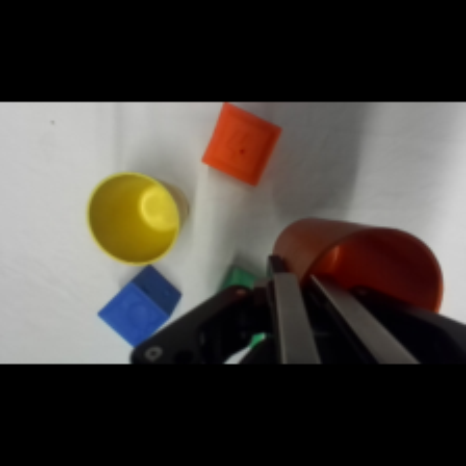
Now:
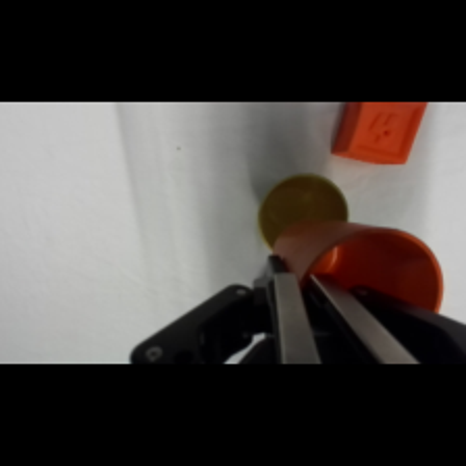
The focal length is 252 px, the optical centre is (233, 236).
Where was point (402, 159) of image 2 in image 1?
[255, 180]
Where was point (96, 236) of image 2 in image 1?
out of view
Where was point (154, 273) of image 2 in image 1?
[14, 253]
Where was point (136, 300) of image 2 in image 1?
out of view
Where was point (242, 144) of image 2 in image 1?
[120, 134]
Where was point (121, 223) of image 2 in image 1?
out of view
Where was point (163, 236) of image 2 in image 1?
[26, 214]
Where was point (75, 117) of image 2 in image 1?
out of view
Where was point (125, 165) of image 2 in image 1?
out of view
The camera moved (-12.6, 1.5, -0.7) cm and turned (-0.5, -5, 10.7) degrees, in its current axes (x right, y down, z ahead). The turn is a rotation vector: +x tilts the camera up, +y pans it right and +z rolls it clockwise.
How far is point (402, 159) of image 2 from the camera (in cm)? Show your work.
In image 1: (255, 180)
Lens distortion: small
Corrected for the turn = (255, 180) rotated by (0.5, 5, -10.7) degrees = (266, 172)
Disparity in x = 266 - 402 = -136 px
Pixels from centre = 266 - 233 = 33 px
Depth = (focal length × move right - pixels from centre × move ahead) / disparity = (252 × (-12.6) - 33 × (-0.7)) / (-136) = (-3175.2 - (-23.1)) / (-136) = -3152.1 / (-136) = 23.2 cm
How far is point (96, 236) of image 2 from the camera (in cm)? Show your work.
In image 1: out of view, so can't triangulate
Estimated depth ≈ 32.7 cm
